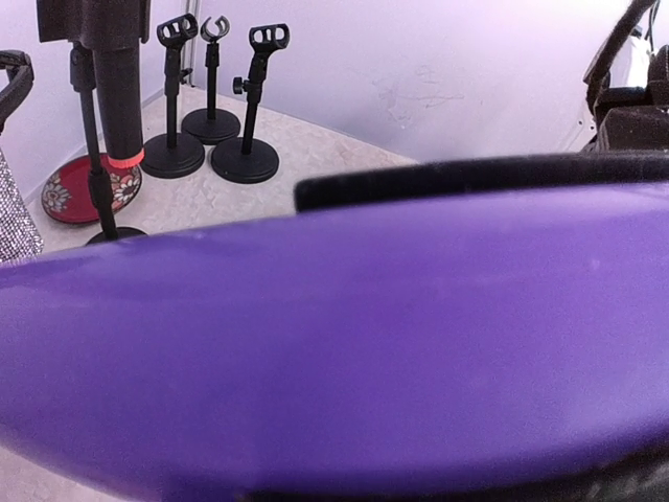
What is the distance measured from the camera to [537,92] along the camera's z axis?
0.637 m

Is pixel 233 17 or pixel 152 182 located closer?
pixel 152 182

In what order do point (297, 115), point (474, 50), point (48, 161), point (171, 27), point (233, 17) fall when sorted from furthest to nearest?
point (297, 115) → point (233, 17) → point (474, 50) → point (48, 161) → point (171, 27)

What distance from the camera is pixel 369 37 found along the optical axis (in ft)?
2.145

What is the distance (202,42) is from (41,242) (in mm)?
754

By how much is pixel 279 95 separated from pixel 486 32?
471 mm

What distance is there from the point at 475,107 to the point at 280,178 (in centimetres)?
44.1

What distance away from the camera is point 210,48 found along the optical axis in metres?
0.508

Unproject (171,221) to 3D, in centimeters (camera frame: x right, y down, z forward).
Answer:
(-22.6, -4.2, 47.5)

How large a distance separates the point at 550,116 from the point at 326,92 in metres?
0.494

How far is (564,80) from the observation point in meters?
0.599

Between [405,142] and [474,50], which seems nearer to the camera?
[474,50]

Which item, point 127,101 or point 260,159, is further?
point 260,159

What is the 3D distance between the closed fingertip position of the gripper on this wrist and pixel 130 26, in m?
0.249

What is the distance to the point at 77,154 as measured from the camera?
0.512m

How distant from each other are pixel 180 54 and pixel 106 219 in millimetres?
255

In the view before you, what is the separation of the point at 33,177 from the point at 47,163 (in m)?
0.035

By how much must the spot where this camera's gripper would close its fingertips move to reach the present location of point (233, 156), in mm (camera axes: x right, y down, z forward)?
(-168, -206, 482)

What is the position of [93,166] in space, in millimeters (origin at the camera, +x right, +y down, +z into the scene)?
(-226, -79, 288)

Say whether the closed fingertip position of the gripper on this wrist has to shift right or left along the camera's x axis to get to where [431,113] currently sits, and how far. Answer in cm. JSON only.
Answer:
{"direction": "right", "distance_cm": 20.4}

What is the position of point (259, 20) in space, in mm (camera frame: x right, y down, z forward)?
(-162, -492, 671)

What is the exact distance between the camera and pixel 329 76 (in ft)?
2.416

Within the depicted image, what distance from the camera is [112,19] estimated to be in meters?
0.169

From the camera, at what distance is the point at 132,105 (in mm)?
236

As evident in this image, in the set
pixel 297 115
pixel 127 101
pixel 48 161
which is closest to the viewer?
pixel 127 101

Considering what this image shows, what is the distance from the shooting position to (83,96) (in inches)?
9.03
